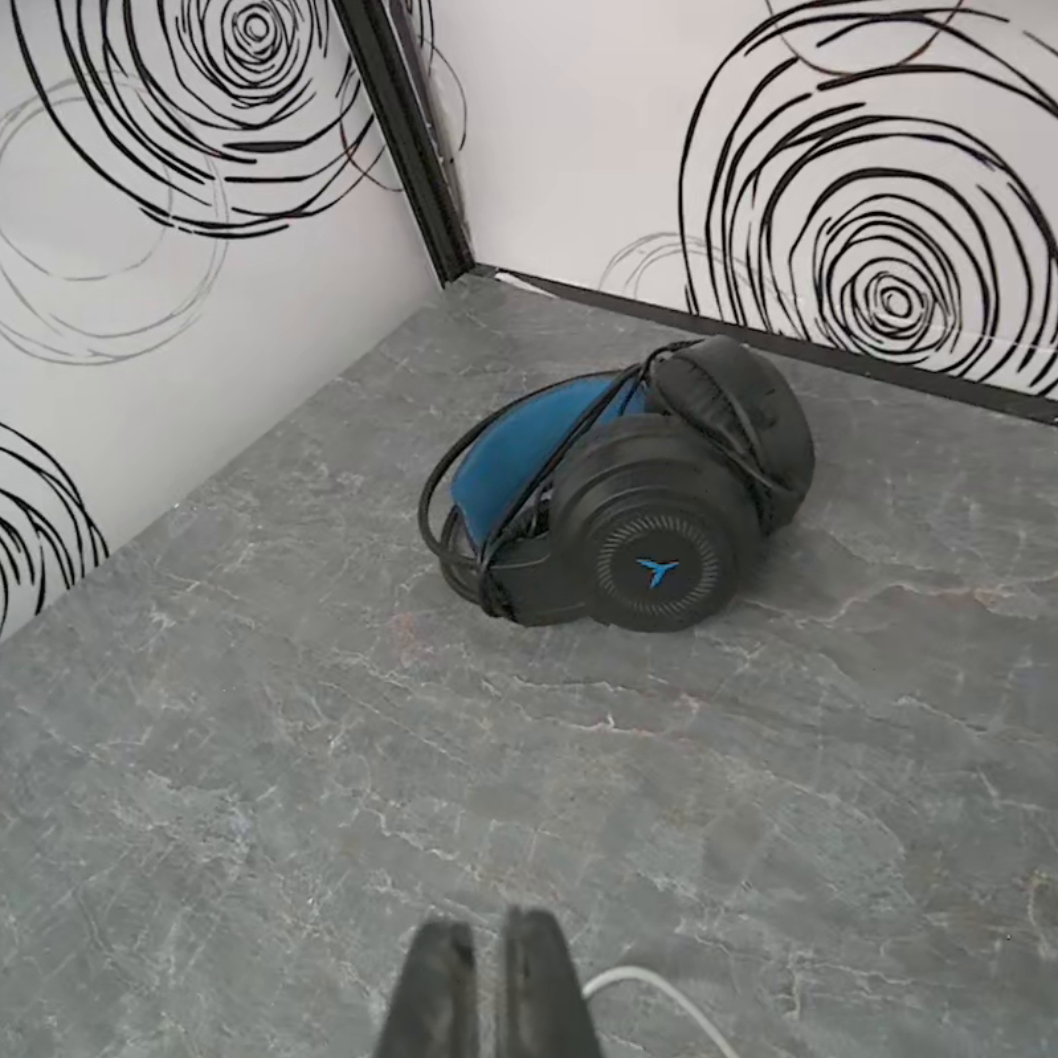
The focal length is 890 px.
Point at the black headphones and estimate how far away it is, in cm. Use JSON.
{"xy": [628, 482], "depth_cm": 40.1}
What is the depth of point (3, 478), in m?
0.682
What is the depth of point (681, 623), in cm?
43.0
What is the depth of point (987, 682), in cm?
37.8
